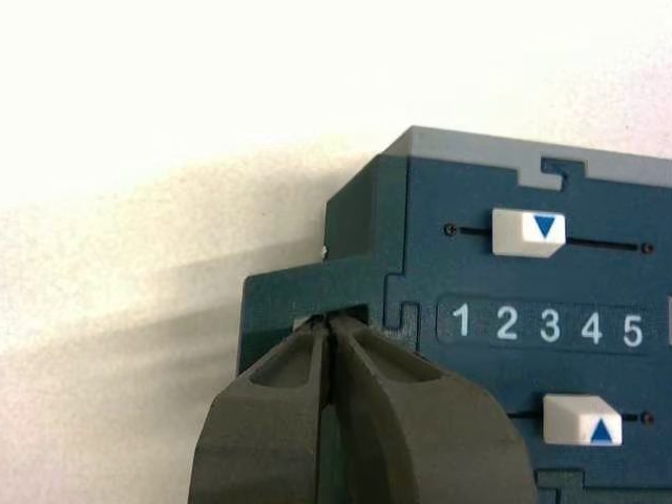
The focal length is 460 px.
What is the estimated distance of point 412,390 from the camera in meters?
0.087

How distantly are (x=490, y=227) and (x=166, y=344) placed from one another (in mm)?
146

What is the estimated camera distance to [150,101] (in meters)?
0.211

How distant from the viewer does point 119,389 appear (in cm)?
19.5

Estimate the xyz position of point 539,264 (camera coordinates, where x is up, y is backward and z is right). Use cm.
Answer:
(-0.4, -15.3, 6.5)

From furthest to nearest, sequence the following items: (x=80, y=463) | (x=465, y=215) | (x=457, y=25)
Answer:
(x=457, y=25) > (x=80, y=463) > (x=465, y=215)

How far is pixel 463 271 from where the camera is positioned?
0.147 meters

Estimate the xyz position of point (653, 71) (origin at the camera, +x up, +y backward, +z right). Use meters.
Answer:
(0.105, -0.281, 0.184)

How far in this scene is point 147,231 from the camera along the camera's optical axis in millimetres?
205

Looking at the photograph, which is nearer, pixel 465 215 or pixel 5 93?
pixel 465 215

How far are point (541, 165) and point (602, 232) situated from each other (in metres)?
0.030

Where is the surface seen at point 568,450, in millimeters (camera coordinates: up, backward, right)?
(-62, -147, 72)

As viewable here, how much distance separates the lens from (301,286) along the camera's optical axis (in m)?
0.137

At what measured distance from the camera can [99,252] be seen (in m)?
0.199

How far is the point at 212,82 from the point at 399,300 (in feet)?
0.489

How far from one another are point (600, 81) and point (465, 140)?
0.171 metres

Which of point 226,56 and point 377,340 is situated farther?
point 226,56

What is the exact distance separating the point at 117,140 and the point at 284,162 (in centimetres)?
8.0

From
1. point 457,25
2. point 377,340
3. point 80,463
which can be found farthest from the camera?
point 457,25

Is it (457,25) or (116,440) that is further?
(457,25)

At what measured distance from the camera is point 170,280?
0.672 ft

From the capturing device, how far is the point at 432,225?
0.147 meters

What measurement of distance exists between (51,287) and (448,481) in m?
0.190
